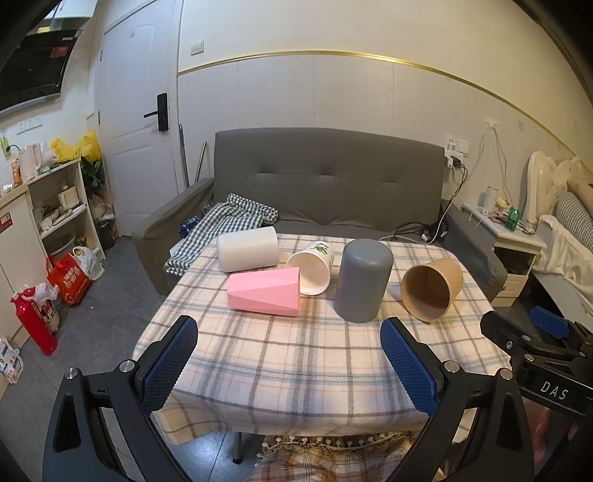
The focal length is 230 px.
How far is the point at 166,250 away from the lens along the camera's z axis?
84.6cm

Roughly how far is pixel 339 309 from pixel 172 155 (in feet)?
4.542

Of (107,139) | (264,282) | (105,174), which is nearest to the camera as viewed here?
(264,282)

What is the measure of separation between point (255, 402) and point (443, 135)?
4.271ft

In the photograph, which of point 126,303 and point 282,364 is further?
point 126,303

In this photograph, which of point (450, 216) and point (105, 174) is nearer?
point (450, 216)

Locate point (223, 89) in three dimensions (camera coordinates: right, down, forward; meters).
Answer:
(-0.344, -0.880, 0.955)

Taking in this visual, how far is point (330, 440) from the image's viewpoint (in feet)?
1.095

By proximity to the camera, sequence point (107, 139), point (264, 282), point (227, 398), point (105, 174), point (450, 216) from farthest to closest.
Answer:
1. point (105, 174)
2. point (107, 139)
3. point (450, 216)
4. point (264, 282)
5. point (227, 398)

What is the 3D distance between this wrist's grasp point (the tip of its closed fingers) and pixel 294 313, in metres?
0.167

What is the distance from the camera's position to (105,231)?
145.6 centimetres

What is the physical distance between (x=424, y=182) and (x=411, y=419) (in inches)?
40.02

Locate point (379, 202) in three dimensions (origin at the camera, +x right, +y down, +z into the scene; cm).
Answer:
(42.6, -23.3, 97.8)

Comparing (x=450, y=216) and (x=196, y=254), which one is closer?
(x=196, y=254)

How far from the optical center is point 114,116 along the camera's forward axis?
3.587 ft

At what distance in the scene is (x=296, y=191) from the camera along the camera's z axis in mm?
1042

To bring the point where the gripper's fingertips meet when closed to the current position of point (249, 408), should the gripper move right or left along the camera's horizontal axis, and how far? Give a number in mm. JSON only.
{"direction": "left", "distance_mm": 39}

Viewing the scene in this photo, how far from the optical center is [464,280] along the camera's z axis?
0.367 metres

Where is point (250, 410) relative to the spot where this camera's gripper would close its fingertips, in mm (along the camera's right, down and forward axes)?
(-38, 129, 65)

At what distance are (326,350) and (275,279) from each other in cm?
11.2

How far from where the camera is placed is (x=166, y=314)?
11.91 inches

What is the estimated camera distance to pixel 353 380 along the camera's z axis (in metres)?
0.222

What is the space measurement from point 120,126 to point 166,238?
116.1 centimetres

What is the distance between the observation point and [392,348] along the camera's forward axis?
90 millimetres

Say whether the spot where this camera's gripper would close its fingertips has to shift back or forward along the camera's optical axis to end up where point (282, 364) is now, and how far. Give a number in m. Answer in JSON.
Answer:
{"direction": "forward", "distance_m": 0.115}

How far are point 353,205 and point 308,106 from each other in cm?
53.9

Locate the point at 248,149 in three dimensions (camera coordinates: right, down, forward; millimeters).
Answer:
(-191, -502, 1018)
